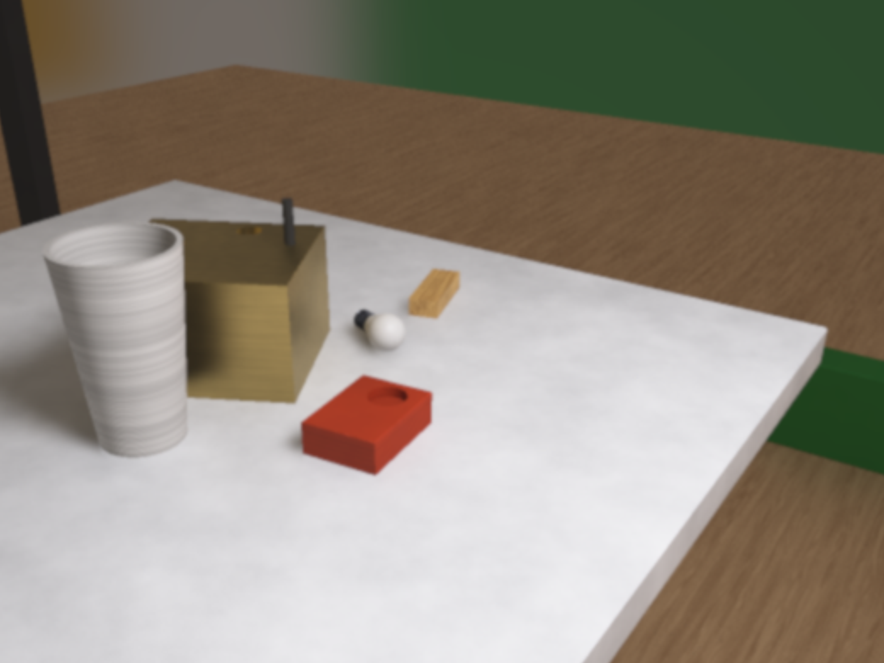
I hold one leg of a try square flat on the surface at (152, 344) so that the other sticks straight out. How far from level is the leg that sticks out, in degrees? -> 5
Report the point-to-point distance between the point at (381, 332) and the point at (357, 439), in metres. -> 0.139
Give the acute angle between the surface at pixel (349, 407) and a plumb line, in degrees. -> 90
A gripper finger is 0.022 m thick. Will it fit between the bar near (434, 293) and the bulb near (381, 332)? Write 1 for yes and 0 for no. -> 1
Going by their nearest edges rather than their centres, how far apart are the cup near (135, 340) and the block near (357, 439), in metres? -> 0.068
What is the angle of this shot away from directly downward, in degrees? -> 65
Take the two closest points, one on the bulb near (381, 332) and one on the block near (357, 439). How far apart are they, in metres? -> 0.065
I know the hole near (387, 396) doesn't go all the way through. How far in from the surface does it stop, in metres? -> 0.007
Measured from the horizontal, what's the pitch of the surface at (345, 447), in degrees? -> 90
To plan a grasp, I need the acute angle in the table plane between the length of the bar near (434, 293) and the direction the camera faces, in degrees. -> 16
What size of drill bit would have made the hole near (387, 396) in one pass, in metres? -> 0.023
